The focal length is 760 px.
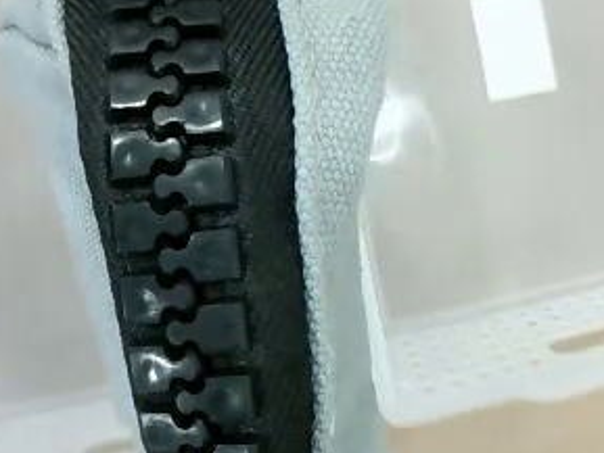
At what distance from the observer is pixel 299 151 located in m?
0.085

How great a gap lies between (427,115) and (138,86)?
0.287m

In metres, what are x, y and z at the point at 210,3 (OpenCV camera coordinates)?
(-0.010, -0.025, 0.080)

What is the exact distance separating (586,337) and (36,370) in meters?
0.266

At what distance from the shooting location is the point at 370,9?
0.329ft

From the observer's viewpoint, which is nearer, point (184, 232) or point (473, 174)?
point (184, 232)

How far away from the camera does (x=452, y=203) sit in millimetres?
360

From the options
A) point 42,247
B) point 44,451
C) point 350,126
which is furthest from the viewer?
point 42,247

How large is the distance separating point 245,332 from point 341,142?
31 millimetres

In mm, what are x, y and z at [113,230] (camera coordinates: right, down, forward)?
(-20, 0, 78)

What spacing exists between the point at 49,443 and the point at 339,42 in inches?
11.61

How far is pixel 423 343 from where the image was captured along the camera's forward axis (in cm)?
35.4

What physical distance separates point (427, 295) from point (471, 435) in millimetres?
85

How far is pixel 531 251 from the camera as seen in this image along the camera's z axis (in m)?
0.367

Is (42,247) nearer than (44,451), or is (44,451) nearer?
(44,451)

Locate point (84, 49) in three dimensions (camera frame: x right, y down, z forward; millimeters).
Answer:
(-24, -20, 82)

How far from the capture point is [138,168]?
0.077 metres

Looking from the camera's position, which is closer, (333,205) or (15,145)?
(333,205)

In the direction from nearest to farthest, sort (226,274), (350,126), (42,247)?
(226,274) → (350,126) → (42,247)

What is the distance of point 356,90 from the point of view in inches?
3.82

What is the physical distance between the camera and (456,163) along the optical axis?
35.7 cm

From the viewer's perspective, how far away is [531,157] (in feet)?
1.176
